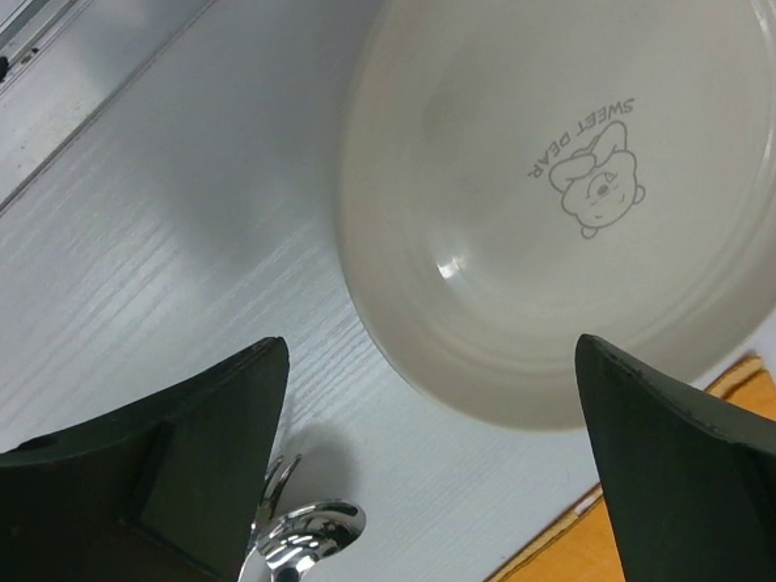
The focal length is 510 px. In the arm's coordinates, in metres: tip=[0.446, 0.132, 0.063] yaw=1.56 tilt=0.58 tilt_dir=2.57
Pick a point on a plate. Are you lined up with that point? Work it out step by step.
Plate: at (586, 151)
Spot straight below the gripper: (390, 293)
Error right in the image ≈ 0.074 m
Error up in the image ≈ 0.047 m
Image right, in the arm's axes = (cos(yaw), sin(yaw)) = (cos(1.56), sin(1.56)) = (0.011, 1.000)
Image up, in the arm's axes = (-sin(yaw), cos(yaw)) = (-1.000, 0.011)
Move = error right × image right + error up × image up = 0.074 × (0.011, 1.000) + 0.047 × (-1.000, 0.011) = (-0.046, 0.075) m
Target = tip + move = (0.446, 0.132) + (-0.046, 0.075) = (0.400, 0.207) m
Length of the move = √((-0.046)² + 0.075²) = 0.088 m
Lined up (within 0.02 m)? 0.088 ≥ 0.02, so no
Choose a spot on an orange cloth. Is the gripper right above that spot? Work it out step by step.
Orange cloth: at (572, 561)
Spot straight below the gripper: (390, 293)
Error right in the image ≈ 0.100 m
Error up in the image ≈ -0.182 m
Image right, in the arm's axes = (cos(yaw), sin(yaw)) = (cos(1.56), sin(1.56)) = (0.011, 1.000)
Image up, in the arm's axes = (-sin(yaw), cos(yaw)) = (-1.000, 0.011)
Move = error right × image right + error up × image up = 0.100 × (0.011, 1.000) + (-0.182) × (-1.000, 0.011) = (0.183, 0.098) m
Target = tip + move = (0.446, 0.132) + (0.183, 0.098) = (0.629, 0.230) m
Length of the move = √(0.183² + 0.098²) = 0.208 m
Lined up (within 0.02 m)? 0.208 ≥ 0.02, so no
